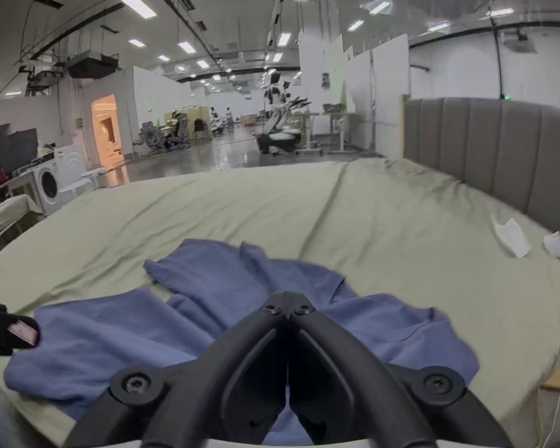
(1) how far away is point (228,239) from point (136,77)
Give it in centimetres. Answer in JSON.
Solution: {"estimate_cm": 764.1}
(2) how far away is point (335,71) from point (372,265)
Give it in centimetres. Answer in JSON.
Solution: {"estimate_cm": 426.1}
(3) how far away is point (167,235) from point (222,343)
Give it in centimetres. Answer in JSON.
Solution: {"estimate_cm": 49.0}
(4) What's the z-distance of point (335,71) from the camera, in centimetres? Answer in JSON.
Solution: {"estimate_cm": 334.4}
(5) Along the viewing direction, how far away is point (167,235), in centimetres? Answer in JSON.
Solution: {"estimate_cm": 49.3}
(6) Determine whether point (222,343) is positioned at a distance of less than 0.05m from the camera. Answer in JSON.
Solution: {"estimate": false}
